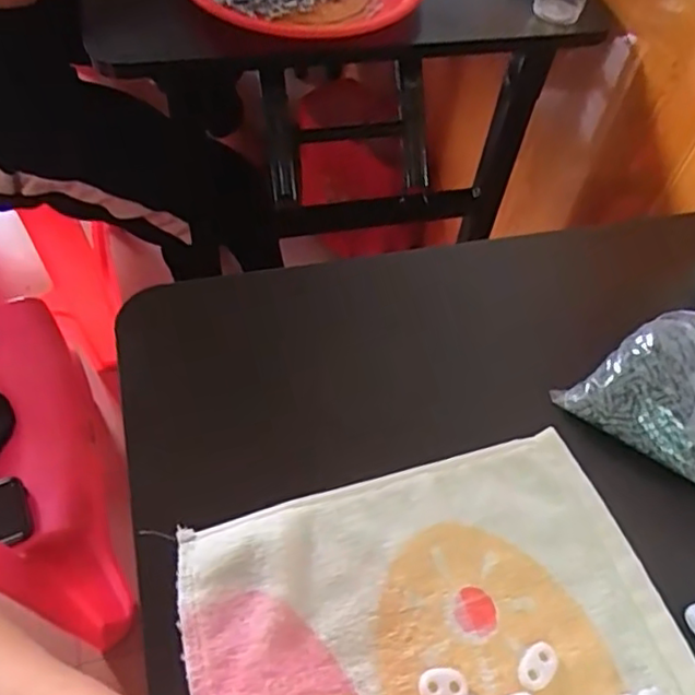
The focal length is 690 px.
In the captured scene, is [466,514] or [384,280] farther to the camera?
[384,280]

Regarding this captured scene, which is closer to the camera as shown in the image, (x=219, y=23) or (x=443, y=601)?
(x=443, y=601)

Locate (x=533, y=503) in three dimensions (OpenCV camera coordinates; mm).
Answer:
(102, 85, 373)

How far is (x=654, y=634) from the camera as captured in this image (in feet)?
1.114

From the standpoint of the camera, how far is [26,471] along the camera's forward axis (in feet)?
2.726

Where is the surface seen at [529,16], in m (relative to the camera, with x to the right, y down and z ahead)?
(0.183, -0.332, 0.694)

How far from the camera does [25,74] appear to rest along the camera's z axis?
73.3 centimetres

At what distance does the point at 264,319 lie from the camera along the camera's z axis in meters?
0.466

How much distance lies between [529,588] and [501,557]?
0.020 meters

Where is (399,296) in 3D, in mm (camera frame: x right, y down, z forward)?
(36, -35, 474)

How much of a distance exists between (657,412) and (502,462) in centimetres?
9.3

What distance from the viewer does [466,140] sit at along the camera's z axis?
4.205 ft

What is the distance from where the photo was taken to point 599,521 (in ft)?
1.222

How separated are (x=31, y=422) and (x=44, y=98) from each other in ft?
1.263

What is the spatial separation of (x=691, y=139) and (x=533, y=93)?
173 mm

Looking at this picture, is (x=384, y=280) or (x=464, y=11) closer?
(x=384, y=280)

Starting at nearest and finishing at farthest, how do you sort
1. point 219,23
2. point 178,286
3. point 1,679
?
point 1,679, point 178,286, point 219,23

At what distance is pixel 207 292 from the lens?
1.470 feet

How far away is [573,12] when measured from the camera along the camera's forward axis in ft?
2.235

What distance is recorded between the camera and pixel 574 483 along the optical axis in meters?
0.382

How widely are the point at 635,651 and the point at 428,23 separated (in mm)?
559

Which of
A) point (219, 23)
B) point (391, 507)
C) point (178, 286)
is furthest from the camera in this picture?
point (219, 23)

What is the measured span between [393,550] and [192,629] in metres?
0.105
